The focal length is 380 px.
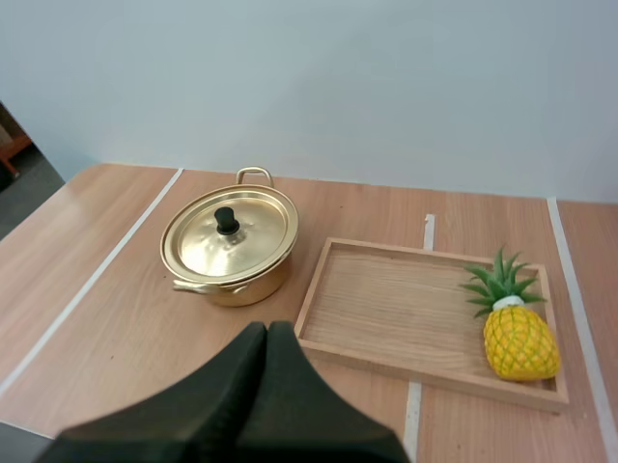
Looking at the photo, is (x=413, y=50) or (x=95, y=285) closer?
(x=413, y=50)

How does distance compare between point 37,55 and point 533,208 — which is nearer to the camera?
point 533,208

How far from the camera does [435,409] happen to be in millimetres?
352

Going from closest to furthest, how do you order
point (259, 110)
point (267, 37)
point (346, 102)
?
point (267, 37), point (346, 102), point (259, 110)

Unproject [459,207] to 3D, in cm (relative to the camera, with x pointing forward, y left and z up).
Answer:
(54.2, -21.4, 4.0)

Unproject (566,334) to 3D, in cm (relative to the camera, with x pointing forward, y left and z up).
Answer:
(39.0, -26.9, -10.5)

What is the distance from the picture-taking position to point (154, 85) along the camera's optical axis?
0.580 m

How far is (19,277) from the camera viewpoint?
54.4 centimetres

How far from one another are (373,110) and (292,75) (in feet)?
0.393

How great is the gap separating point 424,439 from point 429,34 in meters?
0.426

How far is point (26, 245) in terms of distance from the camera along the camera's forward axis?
23.31 inches

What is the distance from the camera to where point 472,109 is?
1.548 feet

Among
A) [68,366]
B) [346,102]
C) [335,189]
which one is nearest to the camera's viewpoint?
[68,366]

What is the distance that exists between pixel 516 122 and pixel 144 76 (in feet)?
1.760

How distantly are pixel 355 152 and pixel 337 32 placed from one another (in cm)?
17.3

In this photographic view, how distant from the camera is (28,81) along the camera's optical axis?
25.32 inches

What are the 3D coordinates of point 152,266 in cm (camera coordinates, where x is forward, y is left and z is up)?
(52.9, 22.6, -4.5)

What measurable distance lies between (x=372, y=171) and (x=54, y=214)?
54.7 cm

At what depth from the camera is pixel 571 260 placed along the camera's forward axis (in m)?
0.454

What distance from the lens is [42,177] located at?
204.7cm

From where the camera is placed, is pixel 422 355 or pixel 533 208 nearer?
pixel 422 355

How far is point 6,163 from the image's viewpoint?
6.712ft

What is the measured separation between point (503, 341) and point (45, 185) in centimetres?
231.9
